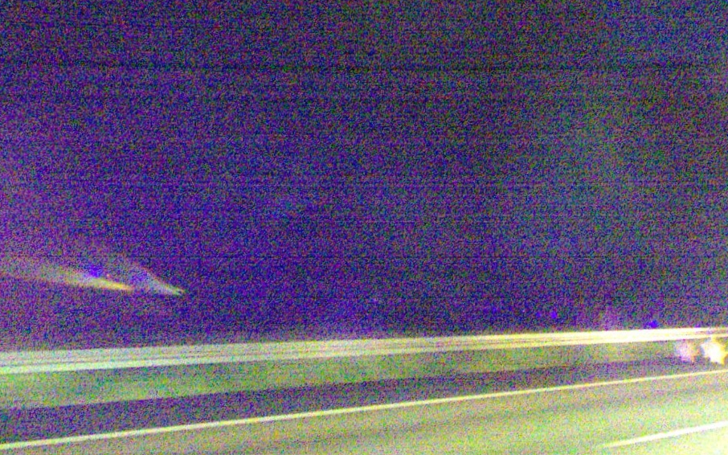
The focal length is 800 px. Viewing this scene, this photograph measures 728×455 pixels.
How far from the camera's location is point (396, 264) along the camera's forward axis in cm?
2220

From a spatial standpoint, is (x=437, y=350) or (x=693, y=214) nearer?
(x=437, y=350)

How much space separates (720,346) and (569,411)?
48.6 ft

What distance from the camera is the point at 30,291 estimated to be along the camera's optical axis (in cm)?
1880

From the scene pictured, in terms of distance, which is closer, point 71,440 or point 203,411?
point 71,440

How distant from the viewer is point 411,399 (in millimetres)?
11688

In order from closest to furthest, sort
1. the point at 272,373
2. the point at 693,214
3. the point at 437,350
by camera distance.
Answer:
the point at 272,373 → the point at 437,350 → the point at 693,214

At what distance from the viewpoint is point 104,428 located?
937cm

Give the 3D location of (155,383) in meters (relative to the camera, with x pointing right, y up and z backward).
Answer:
(-3.31, -2.40, -12.87)

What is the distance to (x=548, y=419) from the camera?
31.8 ft

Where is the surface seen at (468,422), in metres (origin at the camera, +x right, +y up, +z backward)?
(1.29, -2.31, -9.63)

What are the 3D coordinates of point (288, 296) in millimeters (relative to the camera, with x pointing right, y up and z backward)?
(-2169, -1965, -23669)

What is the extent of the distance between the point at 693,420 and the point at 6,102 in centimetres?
1539

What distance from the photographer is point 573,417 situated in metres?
9.94

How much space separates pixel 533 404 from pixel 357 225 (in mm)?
12964

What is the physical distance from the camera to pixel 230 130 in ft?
62.8

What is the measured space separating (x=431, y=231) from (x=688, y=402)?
12.7 meters

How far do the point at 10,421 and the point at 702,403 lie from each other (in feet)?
30.7

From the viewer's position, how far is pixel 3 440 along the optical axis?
8640 mm

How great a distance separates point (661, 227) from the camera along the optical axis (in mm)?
33841

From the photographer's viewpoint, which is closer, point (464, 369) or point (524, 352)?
point (464, 369)

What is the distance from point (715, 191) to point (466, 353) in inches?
686

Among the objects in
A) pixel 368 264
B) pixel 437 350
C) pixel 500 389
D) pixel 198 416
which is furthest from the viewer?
pixel 368 264
